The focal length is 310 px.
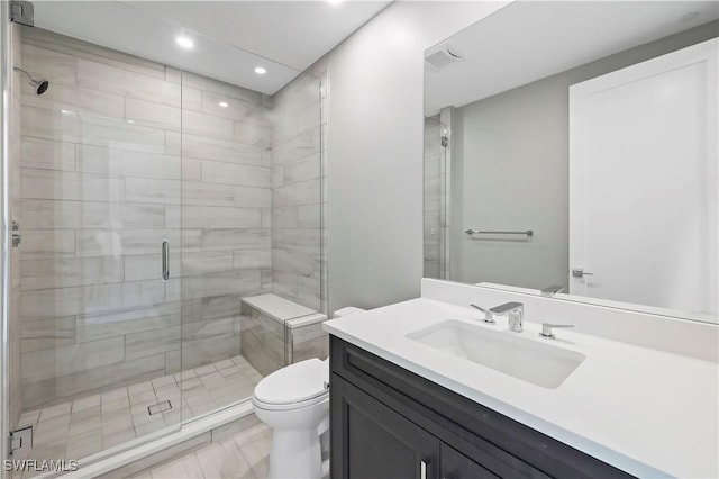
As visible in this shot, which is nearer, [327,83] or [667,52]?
[667,52]

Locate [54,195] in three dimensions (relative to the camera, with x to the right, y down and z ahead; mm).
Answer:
(-1861, -271, 1885)

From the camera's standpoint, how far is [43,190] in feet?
6.07

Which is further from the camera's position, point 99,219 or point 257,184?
point 257,184

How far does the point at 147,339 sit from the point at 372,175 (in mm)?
1971

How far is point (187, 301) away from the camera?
2.37 m

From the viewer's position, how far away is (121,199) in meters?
2.08

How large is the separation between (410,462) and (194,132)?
8.47 feet

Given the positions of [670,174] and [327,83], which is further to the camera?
[327,83]

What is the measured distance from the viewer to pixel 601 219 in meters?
1.00

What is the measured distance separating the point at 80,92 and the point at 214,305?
5.40 ft

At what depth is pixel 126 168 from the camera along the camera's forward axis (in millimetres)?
2086

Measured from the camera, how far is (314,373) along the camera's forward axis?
1.60 metres

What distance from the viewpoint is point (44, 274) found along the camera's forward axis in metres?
1.88

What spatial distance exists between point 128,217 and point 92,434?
1296 mm

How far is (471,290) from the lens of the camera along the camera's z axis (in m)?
1.33

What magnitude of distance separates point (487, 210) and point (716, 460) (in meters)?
0.98

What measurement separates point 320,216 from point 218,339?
131 cm

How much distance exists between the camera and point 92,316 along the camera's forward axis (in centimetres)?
204

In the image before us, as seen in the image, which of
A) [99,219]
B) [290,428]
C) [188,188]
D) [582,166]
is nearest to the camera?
[582,166]

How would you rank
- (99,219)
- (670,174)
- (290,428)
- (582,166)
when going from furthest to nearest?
(99,219)
(290,428)
(582,166)
(670,174)

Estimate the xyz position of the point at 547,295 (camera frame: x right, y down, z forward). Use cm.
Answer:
(68, 20, 112)

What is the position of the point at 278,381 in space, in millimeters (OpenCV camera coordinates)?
(-399, 697, 1515)
